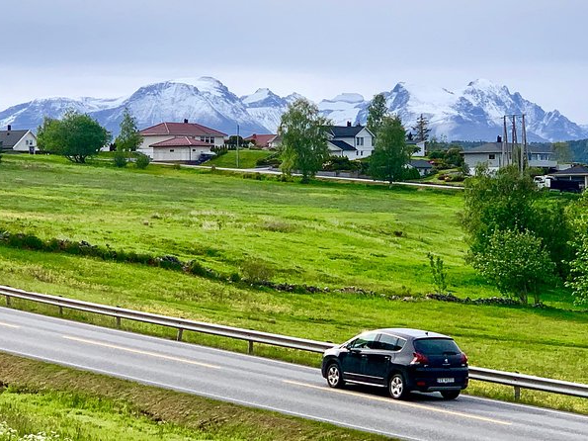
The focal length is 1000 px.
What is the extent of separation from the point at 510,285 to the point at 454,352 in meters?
39.6

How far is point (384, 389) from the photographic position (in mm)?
25039

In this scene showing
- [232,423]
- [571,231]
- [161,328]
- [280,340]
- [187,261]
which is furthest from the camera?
[571,231]

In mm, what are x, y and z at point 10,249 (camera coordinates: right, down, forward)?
(-16013, 1647, 56895)

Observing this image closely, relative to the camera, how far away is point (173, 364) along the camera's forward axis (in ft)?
93.4

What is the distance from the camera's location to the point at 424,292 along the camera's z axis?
60.8m

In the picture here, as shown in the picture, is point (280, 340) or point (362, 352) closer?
point (362, 352)

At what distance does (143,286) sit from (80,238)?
41.2ft

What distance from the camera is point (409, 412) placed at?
2279 cm

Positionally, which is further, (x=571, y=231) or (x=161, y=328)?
(x=571, y=231)

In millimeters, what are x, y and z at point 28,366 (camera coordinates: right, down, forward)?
(-7087, 3886, 26860)

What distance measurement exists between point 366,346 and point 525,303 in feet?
128

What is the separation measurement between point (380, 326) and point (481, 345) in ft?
16.7

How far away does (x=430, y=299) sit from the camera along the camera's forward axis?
192 ft

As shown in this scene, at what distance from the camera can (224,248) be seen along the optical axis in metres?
65.1

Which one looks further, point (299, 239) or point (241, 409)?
point (299, 239)

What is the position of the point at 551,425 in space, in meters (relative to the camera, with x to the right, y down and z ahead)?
(5.64, 4.49, 21.92)

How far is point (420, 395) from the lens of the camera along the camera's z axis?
84.5ft

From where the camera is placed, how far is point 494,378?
26195mm

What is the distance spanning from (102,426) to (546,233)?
57.7 meters

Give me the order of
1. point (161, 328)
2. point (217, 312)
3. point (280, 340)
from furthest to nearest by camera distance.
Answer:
point (217, 312), point (161, 328), point (280, 340)

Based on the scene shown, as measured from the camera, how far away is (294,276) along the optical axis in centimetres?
6041

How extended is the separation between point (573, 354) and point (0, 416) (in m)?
28.8
